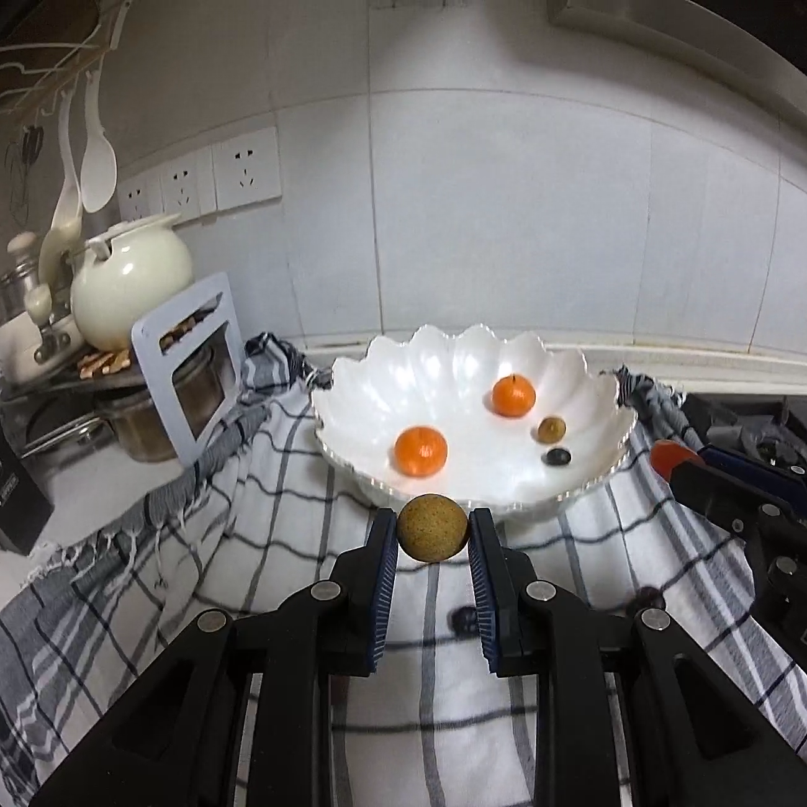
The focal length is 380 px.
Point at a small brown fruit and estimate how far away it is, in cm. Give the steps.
Location: (431, 525)
Endpoints: (432, 493), (432, 562)
Apparent span = 562 - 493 = 69 px
Physical span ≈ 2.2 cm
Depth = focal length * physical span / apparent span = 380 * 2.2 / 69 = 12.1 cm
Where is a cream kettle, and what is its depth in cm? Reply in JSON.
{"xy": [138, 264], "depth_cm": 26.8}
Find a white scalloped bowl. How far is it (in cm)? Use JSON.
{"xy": [434, 379], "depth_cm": 43.2}
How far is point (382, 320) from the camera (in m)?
0.46
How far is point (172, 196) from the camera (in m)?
0.34
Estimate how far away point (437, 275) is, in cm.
42.8
